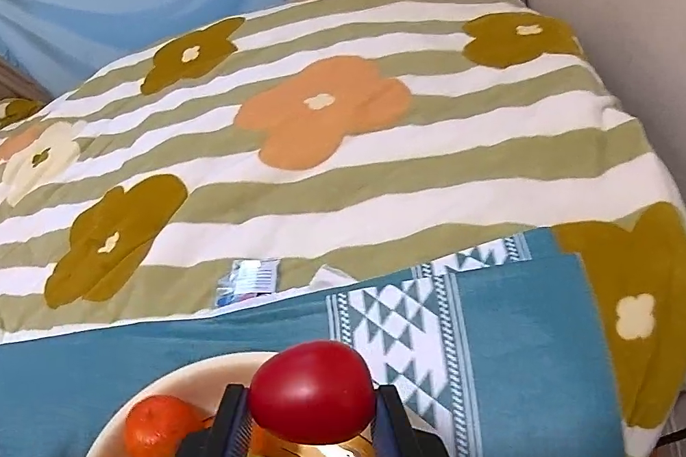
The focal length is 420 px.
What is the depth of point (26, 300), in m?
0.632
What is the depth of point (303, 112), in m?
0.627
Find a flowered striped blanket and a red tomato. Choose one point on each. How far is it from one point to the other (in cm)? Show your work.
Flowered striped blanket: at (365, 131), depth: about 57.3 cm
Red tomato: at (312, 393), depth: about 10.5 cm
Offset across the image: about 27.0 cm
Depth offset = 57.3 - 10.5 = 46.8 cm
Distance = sqrt(offset across the image^2 + depth offset^2) = sqrt(27.0^2 + 46.8^2) = 54.0 cm
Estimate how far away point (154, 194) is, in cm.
62.4
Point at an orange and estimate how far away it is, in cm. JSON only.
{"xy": [155, 427], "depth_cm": 17.1}
